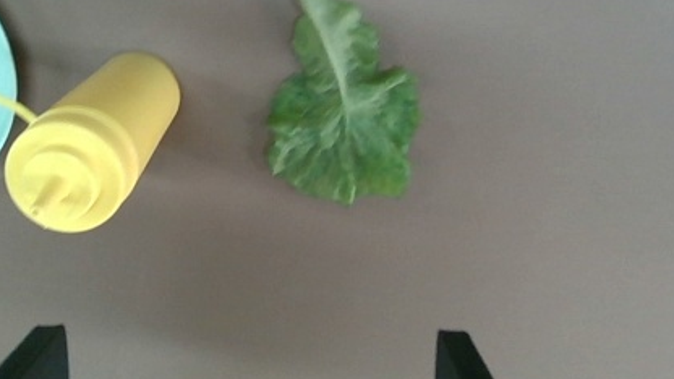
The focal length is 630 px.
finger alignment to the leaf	47 mm to the right / 26 mm up
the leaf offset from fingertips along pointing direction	304 mm
